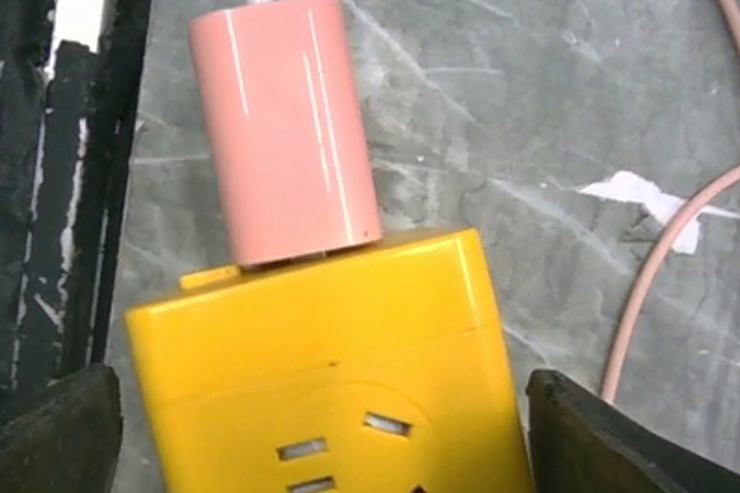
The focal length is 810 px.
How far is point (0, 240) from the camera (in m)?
0.176
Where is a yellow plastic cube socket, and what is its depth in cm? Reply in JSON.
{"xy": [322, 367], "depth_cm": 12.8}
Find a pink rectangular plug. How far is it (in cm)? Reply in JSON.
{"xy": [274, 69], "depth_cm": 13.2}
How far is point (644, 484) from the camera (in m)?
0.090
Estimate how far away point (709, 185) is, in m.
0.190
